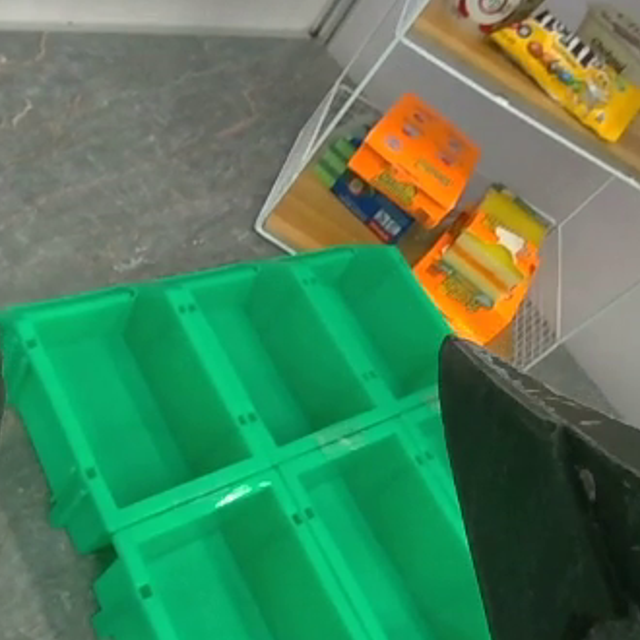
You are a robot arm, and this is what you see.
1. Distance the end effector must still advance to come level with the green tray near (227, 615)? Give it in inches. Leave out the unit.
2.3
